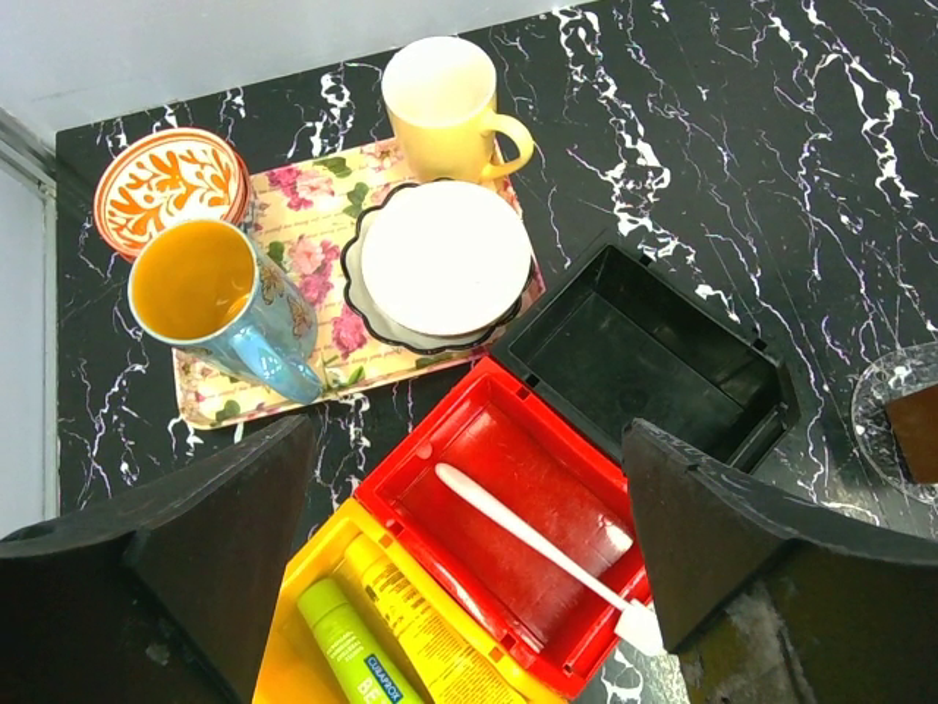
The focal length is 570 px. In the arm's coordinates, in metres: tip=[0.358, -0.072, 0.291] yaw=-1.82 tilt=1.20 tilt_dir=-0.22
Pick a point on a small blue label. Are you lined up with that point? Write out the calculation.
Small blue label: pixel (373, 660)
Where the gripper would land if lowered vertically: (493, 509)
Gap right in the picture ≈ -0.074 m
Gap up in the picture ≈ -0.093 m
Picture right, in the arm's axes = (cos(yaw), sin(yaw)) = (cos(-1.82), sin(-1.82)) = (-0.247, -0.969)
Picture up, in the arm's axes = (-sin(yaw), cos(yaw)) = (0.969, -0.247)
Move = gap right · picture right + gap up · picture up = -0.074 · (-0.247, -0.969) + (-0.093) · (0.969, -0.247) = (-0.072, 0.095) m
Goal = tip + move = (0.358, -0.072) + (-0.072, 0.095) = (0.286, 0.023) m
Distance to move = √((-0.072)² + 0.095²) = 0.119 m
Lined up (within 0.02 m)? 0.119 ≥ 0.02, so no
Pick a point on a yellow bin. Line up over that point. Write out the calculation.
Yellow bin: pixel (295, 675)
Where the gripper would land if lowered vertically: (493, 509)
Gap right in the picture ≈ -0.127 m
Gap up in the picture ≈ -0.105 m
Picture right, in the arm's axes = (cos(yaw), sin(yaw)) = (cos(-1.82), sin(-1.82)) = (-0.247, -0.969)
Picture up, in the arm's axes = (-sin(yaw), cos(yaw)) = (0.969, -0.247)
Move = gap right · picture right + gap up · picture up = -0.127 · (-0.247, -0.969) + (-0.105) · (0.969, -0.247) = (-0.070, 0.149) m
Goal = tip + move = (0.358, -0.072) + (-0.070, 0.149) = (0.288, 0.077) m
Distance to move = √((-0.070)² + 0.149²) = 0.165 m
Lined up to begin with (within 0.02 m)? 0.165 ≥ 0.02, so no
